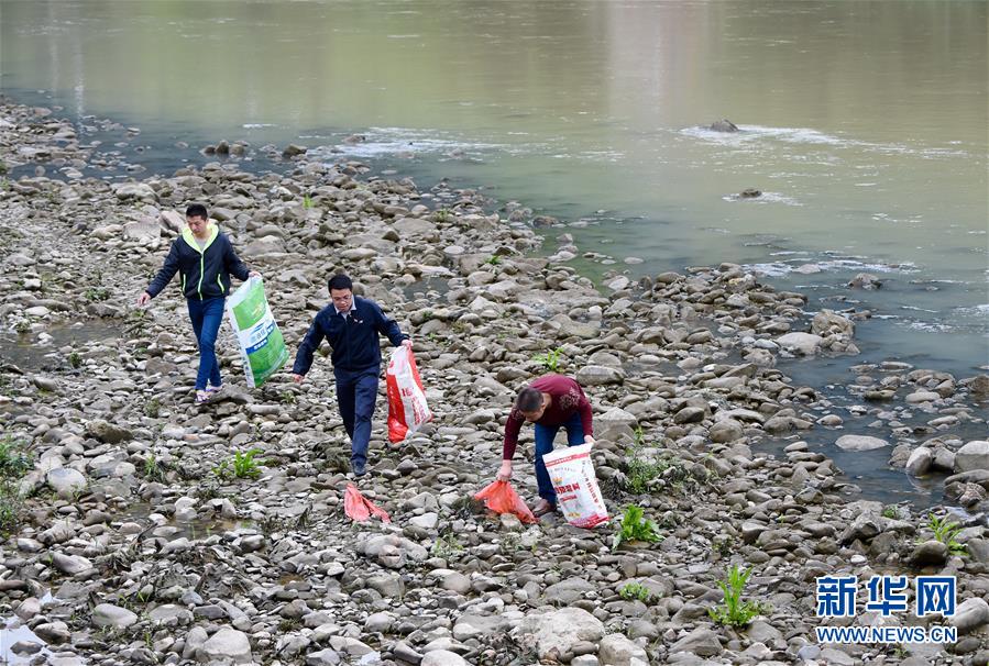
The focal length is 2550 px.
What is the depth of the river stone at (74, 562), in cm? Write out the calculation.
Opposite edges: (51, 560), (93, 568)
Actual size ≈ 29.8 cm
Apparent size = √((93 - 51)² + (568 - 560)²) = 43 px
Depth = focal length · actual size / apparent size = 2550 · 29.8 / 43 = 1767.2 cm
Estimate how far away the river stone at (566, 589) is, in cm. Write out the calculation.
Opposite edges: (545, 601), (591, 583)
Actual size ≈ 33.7 cm
Apparent size = √((591 - 545)² + (601 - 583)²) = 49 px
Depth = focal length · actual size / apparent size = 2550 · 33.7 / 49 = 1753.8 cm
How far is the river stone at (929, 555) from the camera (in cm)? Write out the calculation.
Opposite edges: (910, 555), (948, 555)
Actual size ≈ 27.7 cm
Apparent size = 948 - 910 = 38 px
Depth = focal length · actual size / apparent size = 2550 · 27.7 / 38 = 1858.8 cm
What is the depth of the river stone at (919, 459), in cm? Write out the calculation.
Opposite edges: (920, 445), (920, 476)
Actual size ≈ 26.8 cm
Apparent size = 476 - 445 = 31 px
Depth = focal length · actual size / apparent size = 2550 · 26.8 / 31 = 2204.5 cm
